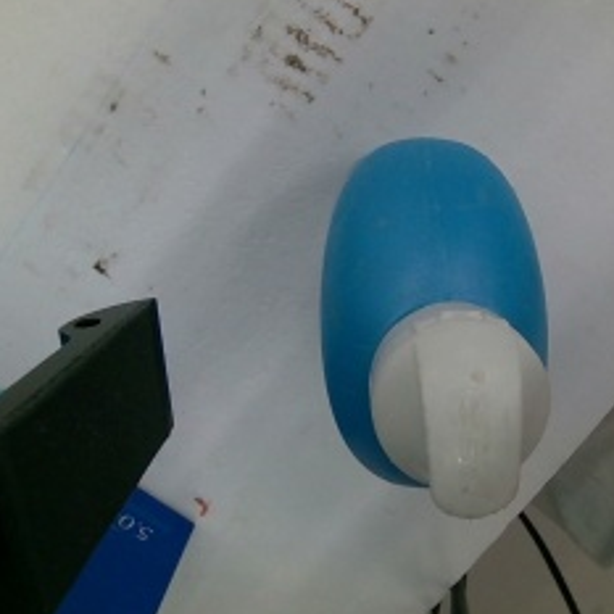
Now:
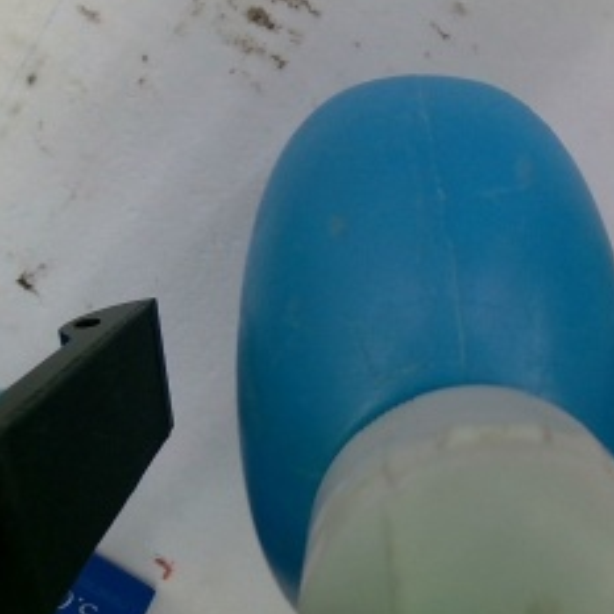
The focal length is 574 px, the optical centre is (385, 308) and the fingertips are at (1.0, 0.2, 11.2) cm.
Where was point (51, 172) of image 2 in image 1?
[125, 180]
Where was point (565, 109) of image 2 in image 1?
[534, 139]
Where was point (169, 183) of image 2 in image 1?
[219, 190]
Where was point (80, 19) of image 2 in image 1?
[154, 61]
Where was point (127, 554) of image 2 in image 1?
[171, 494]
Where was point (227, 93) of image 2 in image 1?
[268, 121]
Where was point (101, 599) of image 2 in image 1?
[155, 525]
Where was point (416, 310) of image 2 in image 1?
[425, 266]
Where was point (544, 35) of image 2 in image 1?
[517, 80]
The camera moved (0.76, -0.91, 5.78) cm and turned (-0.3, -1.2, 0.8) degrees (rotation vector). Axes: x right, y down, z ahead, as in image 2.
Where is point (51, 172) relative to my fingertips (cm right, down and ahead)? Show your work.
Match in image 1: (125, 180)
Lens distortion: small
Without the rotation = (125, 180) rotated by (0.3, 1.2, -0.8) degrees = (137, 182)
Parallax in x = 137 - 51 = 86 px
Pixels from centre = 137 - 385 = -248 px
Depth = (focal length · move right - pixels from centre · move ahead) / parallax = (574 · 0.76 - (-248) · 5.78) / 86 = (436.24 - (-1433.44)) / 86 = 1869.68 / 86 = 21.7 cm
Right of the camera = (x - centre x) · depth / focal length = (51 - 385) · 21.7 / 574 = -12.6 cm
Down from the camera = (y - centre y) · depth / focal length = (172 - 308) · 21.7 / 574 = -5.1 cm
From the fingertips = (right, down, depth) - fingertips = (-12.6, -5.1, 21.7) - (1.0, 0.2, 11.2) = (-13.6, -5.3, 10.5) cm
Between the fingers? no
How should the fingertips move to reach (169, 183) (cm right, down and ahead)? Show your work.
Match in image 1: (219, 190)
Lens distortion: small
Without the rotation = (219, 190) rotated by (0.3, 1.2, -0.8) degrees = (230, 190)
Parallax in x = 230 - 169 = 61 px
Pixels from centre = 230 - 385 = -155 px
Depth = (focal length · move right - pixels from centre · move ahead) / parallax = (574 · 0.76 - (-155) · 5.78) / 61 = (436.24 - (-895.9)) / 61 = 1332.14 / 61 = 21.8 cm
Right of the camera = (x - centre x) · depth / focal length = (169 - 385) · 21.8 / 574 = -8.2 cm
Down from the camera = (y - centre y) · depth / focal length = (183 - 308) · 21.8 / 574 = -4.7 cm
From the fingertips = (right, down, depth) - fingertips = (-8.2, -4.7, 21.8) - (1.0, 0.2, 11.2) = (-9.2, -4.9, 10.6) cm
Between the fingers? no
